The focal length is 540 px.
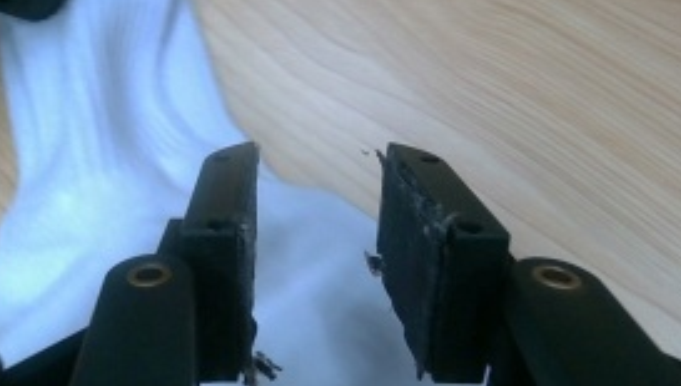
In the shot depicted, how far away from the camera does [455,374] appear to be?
0.082 meters

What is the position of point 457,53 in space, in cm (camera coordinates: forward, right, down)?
(18.9, 3.9, -4.8)

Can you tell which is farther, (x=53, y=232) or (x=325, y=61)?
(x=325, y=61)

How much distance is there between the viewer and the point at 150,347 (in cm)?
5.7

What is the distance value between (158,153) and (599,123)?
0.140 m

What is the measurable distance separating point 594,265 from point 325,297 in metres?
0.077

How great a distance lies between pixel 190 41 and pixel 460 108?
3.71 inches

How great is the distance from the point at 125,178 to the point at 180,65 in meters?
0.044

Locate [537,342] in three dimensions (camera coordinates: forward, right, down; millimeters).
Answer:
(65, 22, 17)

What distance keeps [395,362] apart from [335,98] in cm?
8.4

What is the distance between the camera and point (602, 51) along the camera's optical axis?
19.1cm

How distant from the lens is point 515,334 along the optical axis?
0.071 meters

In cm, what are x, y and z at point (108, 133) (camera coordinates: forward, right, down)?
(16.9, -7.6, -2.0)

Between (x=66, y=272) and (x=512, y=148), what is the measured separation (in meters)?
0.142

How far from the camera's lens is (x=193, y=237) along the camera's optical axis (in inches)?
2.86

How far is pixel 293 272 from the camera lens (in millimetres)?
157

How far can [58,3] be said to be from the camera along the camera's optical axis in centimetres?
17.2

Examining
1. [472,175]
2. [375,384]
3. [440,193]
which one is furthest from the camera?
[472,175]

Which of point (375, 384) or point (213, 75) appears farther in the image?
point (213, 75)

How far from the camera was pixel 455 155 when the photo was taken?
0.577ft

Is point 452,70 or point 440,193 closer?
point 440,193

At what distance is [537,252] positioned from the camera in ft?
0.547

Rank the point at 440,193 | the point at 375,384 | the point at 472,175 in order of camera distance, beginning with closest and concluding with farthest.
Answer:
1. the point at 440,193
2. the point at 375,384
3. the point at 472,175
